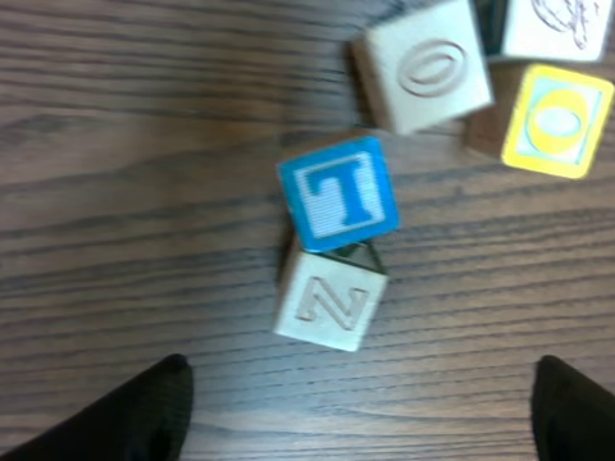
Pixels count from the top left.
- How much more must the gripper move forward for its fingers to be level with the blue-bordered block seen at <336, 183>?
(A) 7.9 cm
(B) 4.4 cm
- (B)
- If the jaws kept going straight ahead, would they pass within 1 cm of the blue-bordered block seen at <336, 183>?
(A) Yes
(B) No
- (B)
